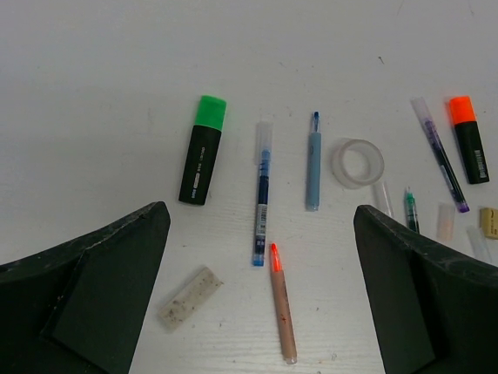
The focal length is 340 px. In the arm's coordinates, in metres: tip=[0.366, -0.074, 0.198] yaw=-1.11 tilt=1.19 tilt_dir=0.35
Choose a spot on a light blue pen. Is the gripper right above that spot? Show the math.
Light blue pen: pixel (314, 159)
Where the gripper would land: (216, 245)
Gap right in the picture ~ 0.093 m
Gap up in the picture ~ 0.088 m
Picture right, in the arm's axes = (cos(yaw), sin(yaw)) = (cos(-1.11), sin(-1.11)) = (0.445, -0.896)
Picture up, in the arm's axes = (-sin(yaw), cos(yaw)) = (0.896, 0.445)
Move = gap right * picture right + gap up * picture up = 0.093 * (0.445, -0.896) + 0.088 * (0.896, 0.445) = (0.120, -0.044) m
New position = tip + move = (0.366, -0.074) + (0.120, -0.044) = (0.486, -0.118) m
Distance to move = sqrt(0.120**2 + (-0.044)**2) = 0.128 m
Lined up (within 0.02 m)? 0.128 >= 0.02, so no
